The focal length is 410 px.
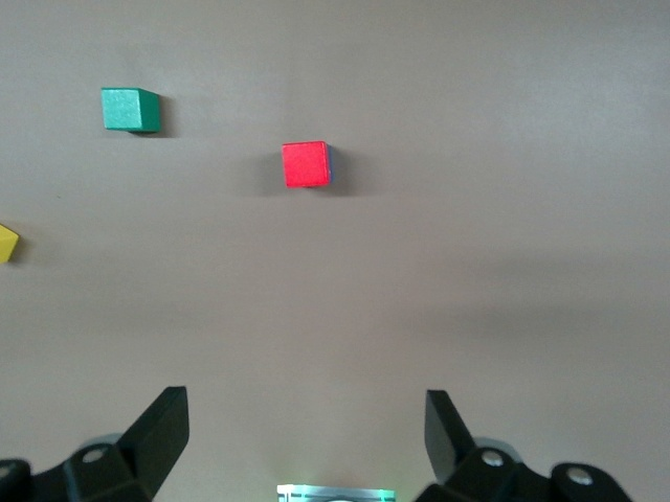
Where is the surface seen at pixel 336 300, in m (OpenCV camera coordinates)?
(-0.002, 0.070, 0.593)

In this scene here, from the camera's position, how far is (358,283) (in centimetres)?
58.6

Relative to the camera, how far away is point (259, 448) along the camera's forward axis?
0.654 m

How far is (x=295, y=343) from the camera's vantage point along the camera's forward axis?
2.002ft

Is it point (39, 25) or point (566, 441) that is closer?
point (39, 25)

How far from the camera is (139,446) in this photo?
11.3 cm

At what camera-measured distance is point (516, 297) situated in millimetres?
580

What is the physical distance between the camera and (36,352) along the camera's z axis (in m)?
0.632

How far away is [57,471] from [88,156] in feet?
1.856

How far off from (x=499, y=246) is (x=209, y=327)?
44.0 cm

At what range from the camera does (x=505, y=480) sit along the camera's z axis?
97 mm

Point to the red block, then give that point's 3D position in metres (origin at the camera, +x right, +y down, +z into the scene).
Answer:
(305, 164), at (-0.037, -0.099, 0.457)

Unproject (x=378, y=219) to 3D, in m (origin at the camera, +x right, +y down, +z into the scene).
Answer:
(0.057, -0.047, 0.564)

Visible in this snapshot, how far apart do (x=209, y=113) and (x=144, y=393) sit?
17.53 inches

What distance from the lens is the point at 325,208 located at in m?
0.564

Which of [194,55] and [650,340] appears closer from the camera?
[194,55]

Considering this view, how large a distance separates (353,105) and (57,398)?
0.652m

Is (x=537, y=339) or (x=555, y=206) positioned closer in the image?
(x=555, y=206)
